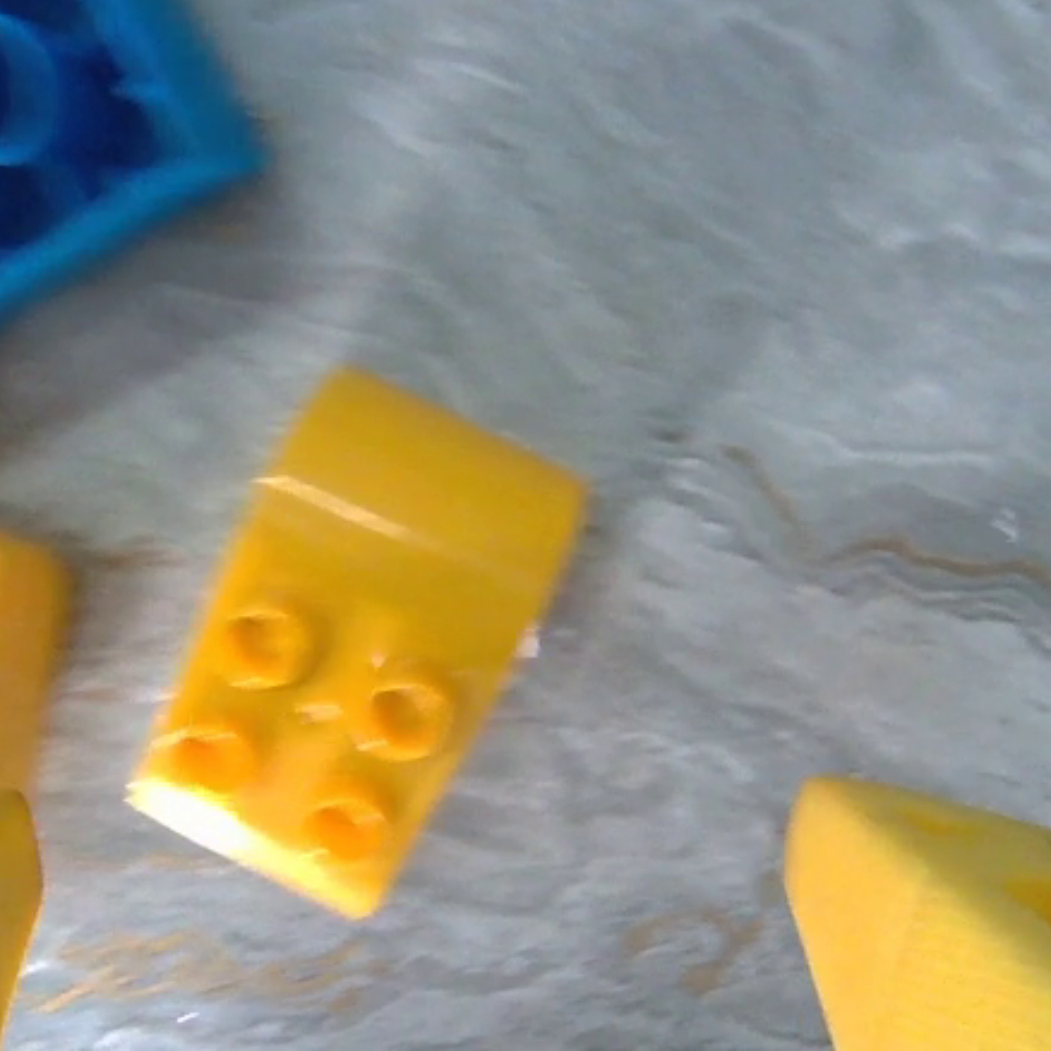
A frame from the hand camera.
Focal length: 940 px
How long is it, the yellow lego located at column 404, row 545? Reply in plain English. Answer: around 2.3 inches
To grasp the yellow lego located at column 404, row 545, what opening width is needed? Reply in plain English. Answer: 1.2 inches wide.
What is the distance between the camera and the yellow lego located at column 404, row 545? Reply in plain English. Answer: The camera is 3.8 inches from the yellow lego located at column 404, row 545.
